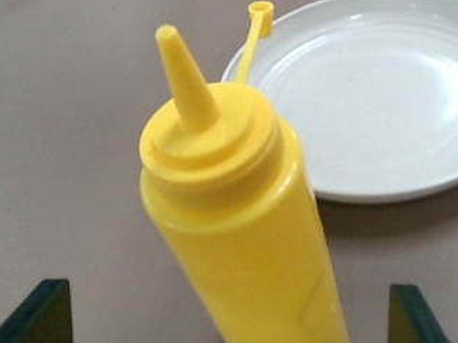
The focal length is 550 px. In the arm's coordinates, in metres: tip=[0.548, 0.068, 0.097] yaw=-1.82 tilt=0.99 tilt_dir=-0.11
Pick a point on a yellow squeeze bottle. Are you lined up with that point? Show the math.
Yellow squeeze bottle: at (229, 199)
Going straight down, the gripper lands at: (235, 295)
Gap right in the picture ≈ 0.009 m
Gap up in the picture ≈ 0.004 m
Picture right, in the arm's axes = (cos(yaw), sin(yaw)) = (cos(-1.82), sin(-1.82)) = (-0.247, -0.969)
Picture up, in the arm's axes = (-sin(yaw), cos(yaw)) = (0.969, -0.247)
Move = gap right × picture right + gap up × picture up = 0.009 × (-0.247, -0.969) + 0.004 × (0.969, -0.247) = (0.002, -0.010) m
New position = tip + move = (0.548, 0.068) + (0.002, -0.010) = (0.550, 0.058) m
Length of the move = √(0.002² + (-0.010)²) = 0.010 m
Lined up (within 0.02 m)? 0.010 < 0.02, so yes
